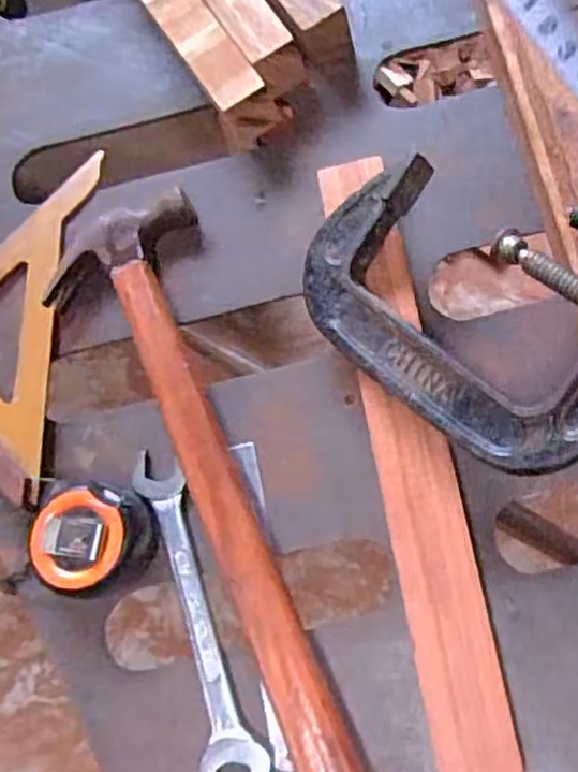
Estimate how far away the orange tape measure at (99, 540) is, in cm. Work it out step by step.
Edges: (27, 540), (156, 540)
Physical span: about 7.1 cm
Apparent span = 156 - 27 = 129 px
Focal length: about 750 px
Depth = focal length * physical span / apparent span = 750 * 7.1 / 129 = 41.3 cm
